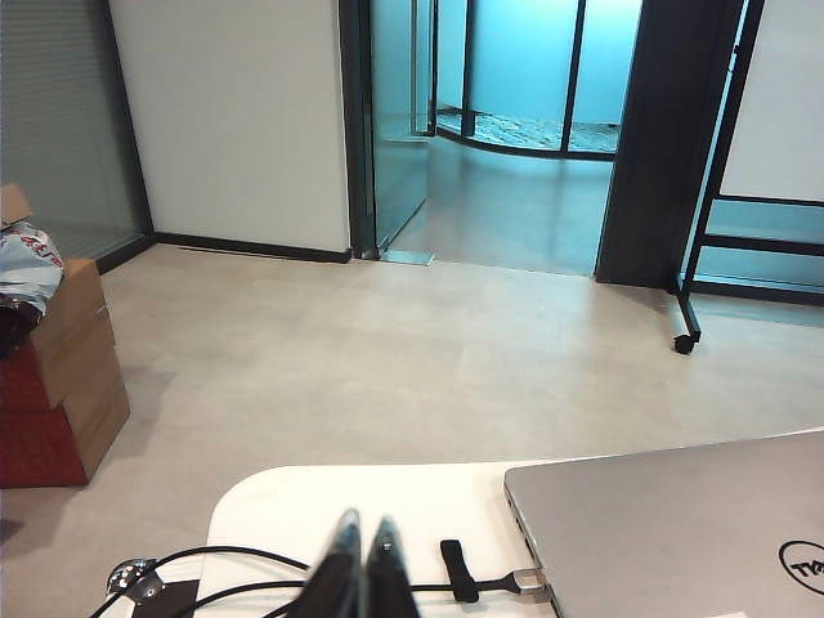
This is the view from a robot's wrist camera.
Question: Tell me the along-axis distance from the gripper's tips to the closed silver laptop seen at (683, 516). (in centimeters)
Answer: 21cm

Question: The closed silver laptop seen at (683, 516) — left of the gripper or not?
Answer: no

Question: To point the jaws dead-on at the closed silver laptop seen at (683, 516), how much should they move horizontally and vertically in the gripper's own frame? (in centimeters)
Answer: right by 18cm / down by 23cm

